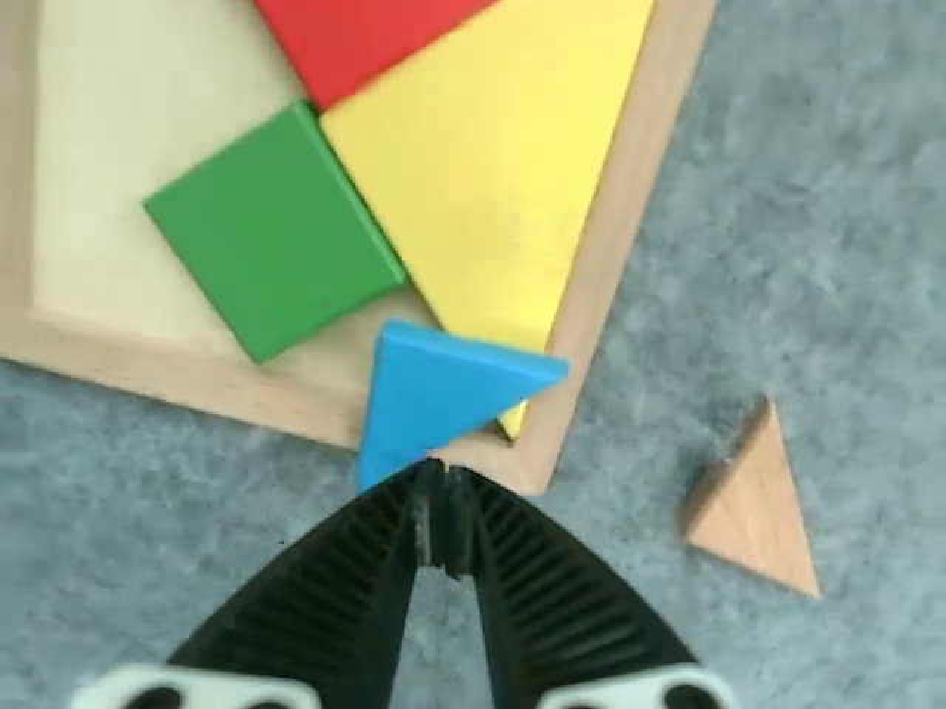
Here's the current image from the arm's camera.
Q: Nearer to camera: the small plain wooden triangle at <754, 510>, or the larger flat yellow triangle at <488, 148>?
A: The larger flat yellow triangle is closest.
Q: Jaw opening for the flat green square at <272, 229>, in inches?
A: It measures about 1.4 inches.
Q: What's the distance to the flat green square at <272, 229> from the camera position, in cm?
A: Maybe 11.9 centimeters.
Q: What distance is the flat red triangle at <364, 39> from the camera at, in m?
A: Close to 0.109 meters.
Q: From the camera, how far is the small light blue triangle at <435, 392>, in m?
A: 0.124 meters, roughly.
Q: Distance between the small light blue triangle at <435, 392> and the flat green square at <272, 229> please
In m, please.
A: Estimated: 0.041 meters.
